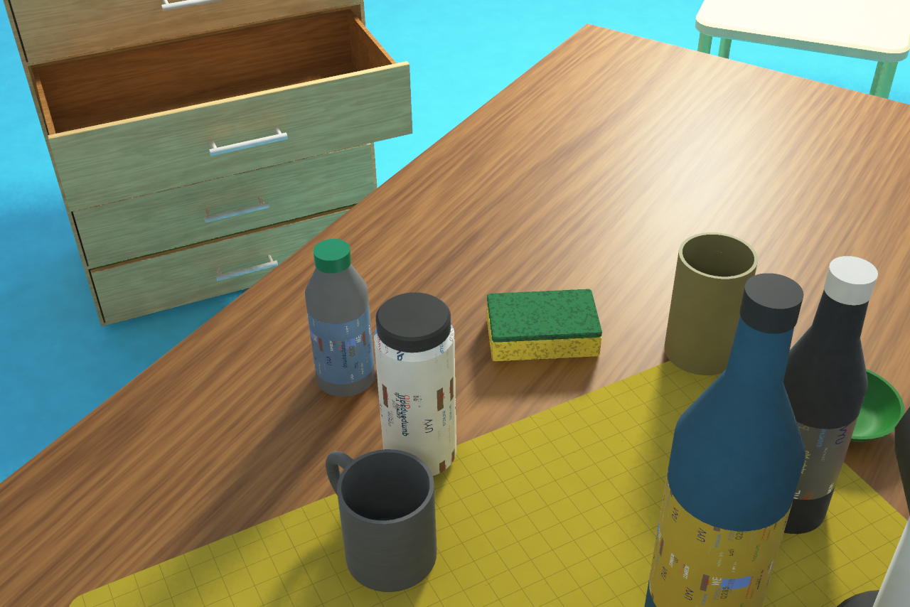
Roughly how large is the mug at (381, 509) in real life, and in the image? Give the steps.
Real span ≈ 10.2 cm
Edges: (379, 449), (384, 592)
Span in pixels = √((384 − 379)² + (592 − 449)²) = 143 px
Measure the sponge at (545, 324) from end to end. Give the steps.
Real span ≈ 10.1 cm
Edges: (488, 327), (599, 322)
Span in pixels = √((599 − 488)² + (327 − 322)²) = 111 px
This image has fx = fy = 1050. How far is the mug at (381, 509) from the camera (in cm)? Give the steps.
Distance = focal length × real span ÷ span in pixels = 1050 × 10.2 ÷ 143 = 74.9 cm
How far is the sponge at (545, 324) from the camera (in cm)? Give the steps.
Distance = focal length × real span ÷ span in pixels = 1050 × 10.1 ÷ 111 = 95.5 cm
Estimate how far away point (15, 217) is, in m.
2.518
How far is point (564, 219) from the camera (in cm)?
112.6
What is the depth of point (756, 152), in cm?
122.7
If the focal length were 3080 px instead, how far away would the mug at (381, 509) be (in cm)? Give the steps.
Distance = focal length × real span ÷ span in pixels = 3080 × 10.2 ÷ 143 = 219.7 cm
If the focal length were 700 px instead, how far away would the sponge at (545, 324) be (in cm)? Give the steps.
Distance = focal length × real span ÷ span in pixels = 700 × 10.1 ÷ 111 = 63.7 cm
